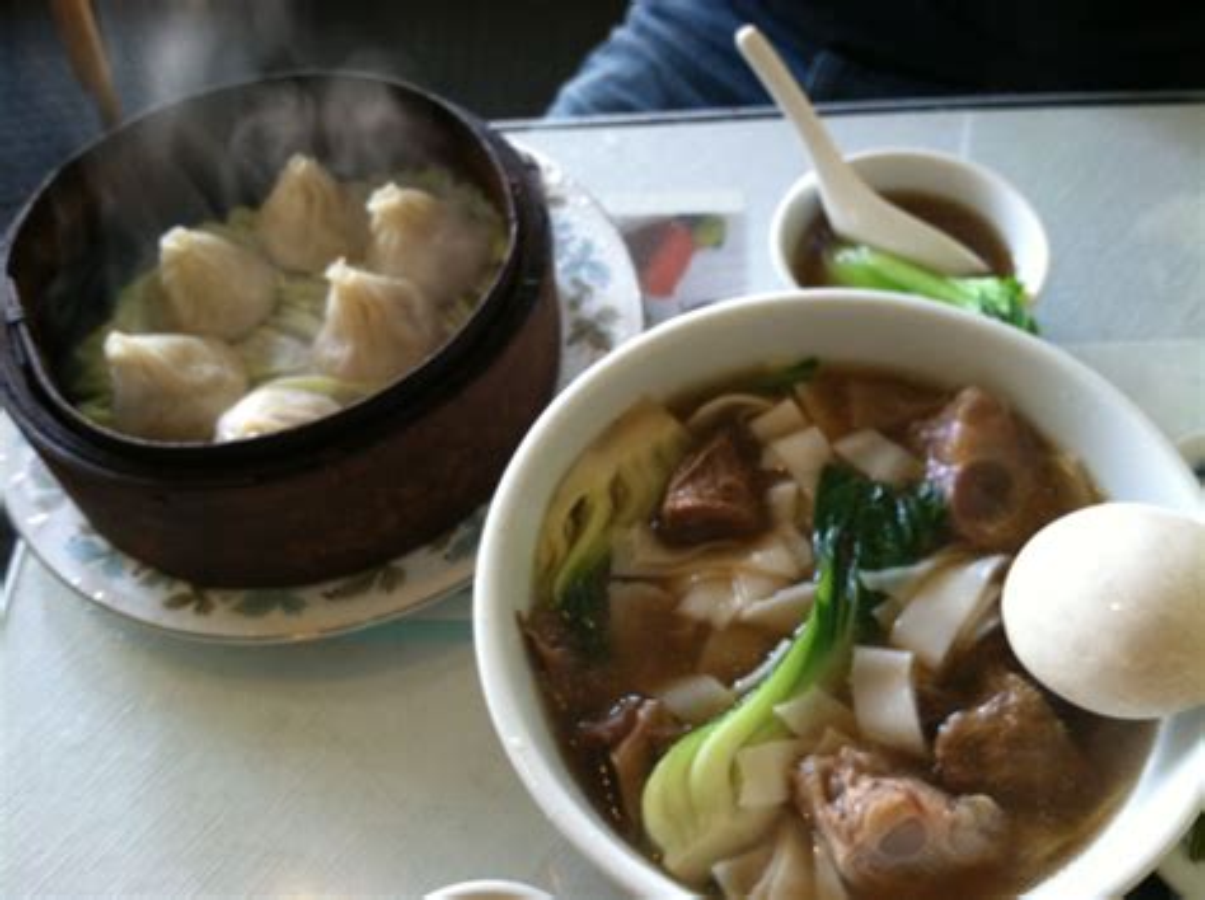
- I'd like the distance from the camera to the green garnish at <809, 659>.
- 21.2 inches
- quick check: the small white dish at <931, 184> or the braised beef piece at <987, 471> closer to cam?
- the braised beef piece
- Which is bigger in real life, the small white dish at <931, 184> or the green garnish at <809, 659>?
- the green garnish
